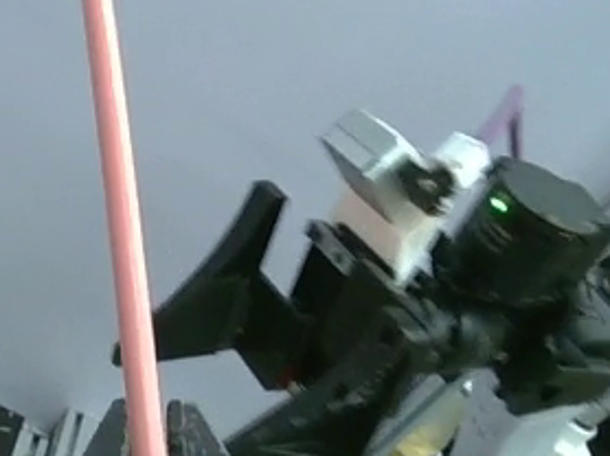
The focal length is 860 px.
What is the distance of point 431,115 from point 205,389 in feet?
1.24

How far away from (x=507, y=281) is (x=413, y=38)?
0.37 m

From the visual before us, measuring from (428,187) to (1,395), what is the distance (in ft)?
2.31

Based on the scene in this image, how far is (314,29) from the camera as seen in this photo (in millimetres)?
745

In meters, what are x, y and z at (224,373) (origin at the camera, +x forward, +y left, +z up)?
(0.919, 0.088, -0.159)

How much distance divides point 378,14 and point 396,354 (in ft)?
1.43

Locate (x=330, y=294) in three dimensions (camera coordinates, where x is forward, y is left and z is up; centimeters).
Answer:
(42.6, -1.1, -3.3)

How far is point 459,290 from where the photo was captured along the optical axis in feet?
1.46

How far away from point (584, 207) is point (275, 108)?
1.247 feet

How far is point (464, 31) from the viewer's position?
76.0cm

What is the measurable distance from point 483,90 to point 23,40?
0.40 metres

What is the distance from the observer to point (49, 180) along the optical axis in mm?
799

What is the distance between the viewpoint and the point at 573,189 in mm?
458

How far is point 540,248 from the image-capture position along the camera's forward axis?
0.43m

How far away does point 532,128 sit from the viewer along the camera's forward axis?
81.4 centimetres

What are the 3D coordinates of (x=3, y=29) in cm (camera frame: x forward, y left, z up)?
(72.1, 25.9, 17.1)

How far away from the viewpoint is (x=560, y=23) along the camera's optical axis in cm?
76.5

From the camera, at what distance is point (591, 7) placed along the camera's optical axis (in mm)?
761
